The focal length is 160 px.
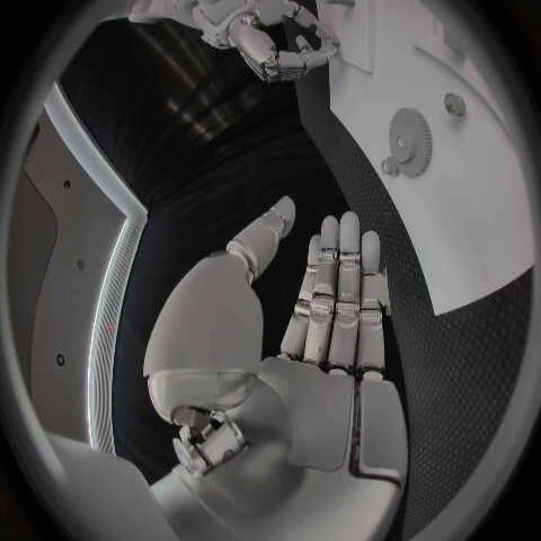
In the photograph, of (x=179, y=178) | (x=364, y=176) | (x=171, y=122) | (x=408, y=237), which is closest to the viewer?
(x=408, y=237)

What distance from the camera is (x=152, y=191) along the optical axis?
1413 millimetres

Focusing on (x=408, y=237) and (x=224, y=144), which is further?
(x=224, y=144)

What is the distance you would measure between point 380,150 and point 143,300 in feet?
5.343

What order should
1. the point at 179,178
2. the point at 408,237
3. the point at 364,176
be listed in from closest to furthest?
the point at 408,237 → the point at 364,176 → the point at 179,178

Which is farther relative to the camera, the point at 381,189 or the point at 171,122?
the point at 171,122

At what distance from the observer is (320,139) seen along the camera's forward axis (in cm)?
39.8

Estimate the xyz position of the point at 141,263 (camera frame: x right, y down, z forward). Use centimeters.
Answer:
(-139.3, -6.6, 127.7)

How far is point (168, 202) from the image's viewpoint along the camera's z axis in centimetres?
142.0

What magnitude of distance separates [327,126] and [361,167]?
0.167 meters

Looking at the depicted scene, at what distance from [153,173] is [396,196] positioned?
1.953 m

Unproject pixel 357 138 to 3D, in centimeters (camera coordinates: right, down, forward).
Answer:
(15.1, -18.9, 20.9)

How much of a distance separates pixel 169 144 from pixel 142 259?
97.1 cm

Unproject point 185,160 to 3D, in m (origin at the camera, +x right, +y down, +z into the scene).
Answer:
(-0.862, -0.872, 1.224)

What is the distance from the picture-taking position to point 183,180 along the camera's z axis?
1.408 m

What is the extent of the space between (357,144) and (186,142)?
147.5 cm

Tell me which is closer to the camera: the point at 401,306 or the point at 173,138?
the point at 401,306

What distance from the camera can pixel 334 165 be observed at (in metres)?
0.363

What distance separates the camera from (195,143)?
3.649 feet

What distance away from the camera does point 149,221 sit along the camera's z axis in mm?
1500

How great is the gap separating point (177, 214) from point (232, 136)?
75.5cm

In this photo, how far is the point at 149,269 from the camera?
3.820 ft

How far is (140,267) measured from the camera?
1260mm
